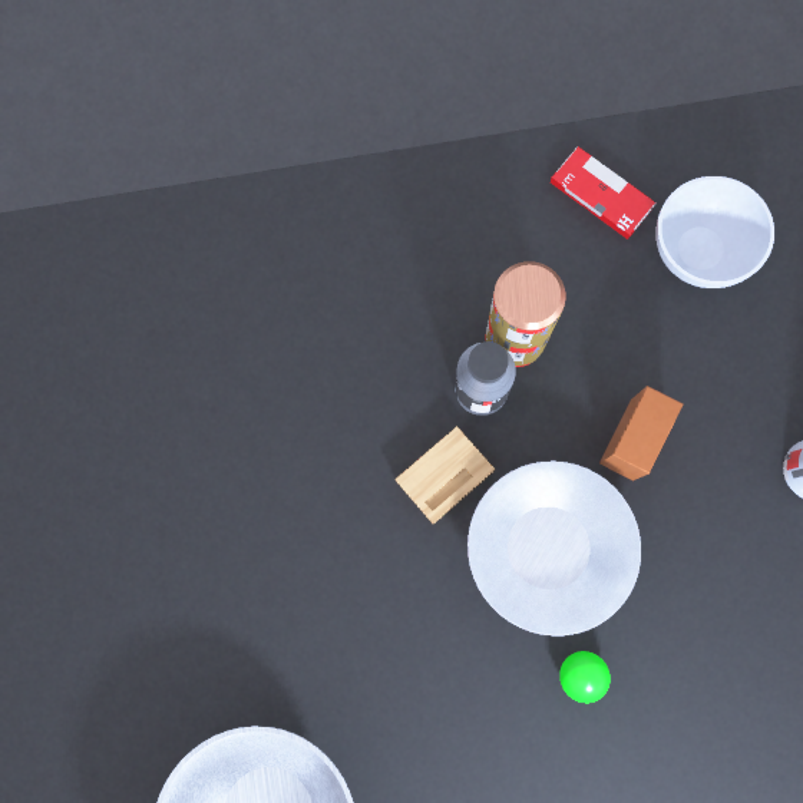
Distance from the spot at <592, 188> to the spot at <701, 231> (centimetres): 10.5
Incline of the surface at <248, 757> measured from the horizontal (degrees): 45
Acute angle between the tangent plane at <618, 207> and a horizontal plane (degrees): 0
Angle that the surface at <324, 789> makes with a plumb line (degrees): 42
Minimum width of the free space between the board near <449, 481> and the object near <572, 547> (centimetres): 2.0
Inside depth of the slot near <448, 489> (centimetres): 0.6
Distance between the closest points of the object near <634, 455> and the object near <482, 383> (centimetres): 9.6
